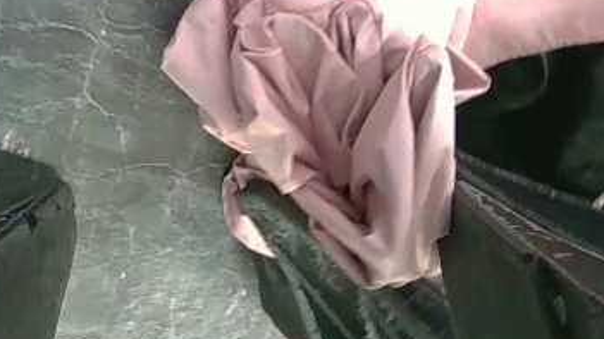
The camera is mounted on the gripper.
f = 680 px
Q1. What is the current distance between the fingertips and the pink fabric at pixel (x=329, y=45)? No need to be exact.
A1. 0.04 m.

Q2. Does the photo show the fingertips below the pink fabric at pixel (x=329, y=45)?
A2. Yes.

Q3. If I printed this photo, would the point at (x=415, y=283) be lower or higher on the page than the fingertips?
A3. Lower.

